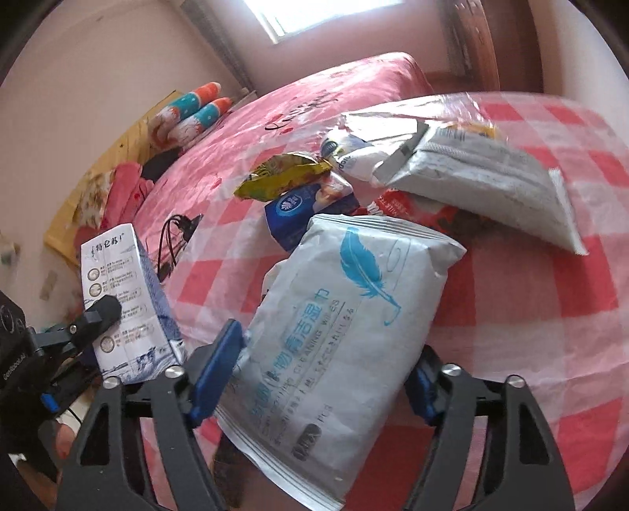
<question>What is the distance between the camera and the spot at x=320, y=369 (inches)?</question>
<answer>3.3in.</answer>
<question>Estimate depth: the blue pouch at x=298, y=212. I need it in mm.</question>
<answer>189mm.</answer>
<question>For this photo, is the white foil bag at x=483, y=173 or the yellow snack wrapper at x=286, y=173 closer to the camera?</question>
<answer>The white foil bag.</answer>
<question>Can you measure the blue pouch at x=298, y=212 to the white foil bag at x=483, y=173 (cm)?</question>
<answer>13.9cm.</answer>
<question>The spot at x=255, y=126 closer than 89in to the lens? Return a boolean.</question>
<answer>True</answer>
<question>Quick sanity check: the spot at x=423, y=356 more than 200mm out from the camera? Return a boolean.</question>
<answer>False</answer>
